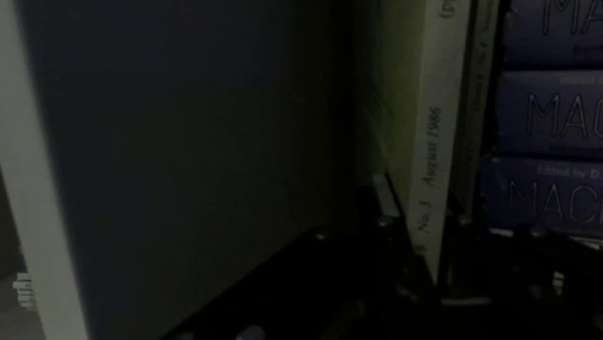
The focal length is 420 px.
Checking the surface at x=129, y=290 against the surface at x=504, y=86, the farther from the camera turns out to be the surface at x=504, y=86.
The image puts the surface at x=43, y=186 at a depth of 119 mm.
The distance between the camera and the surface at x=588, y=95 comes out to 168 mm.
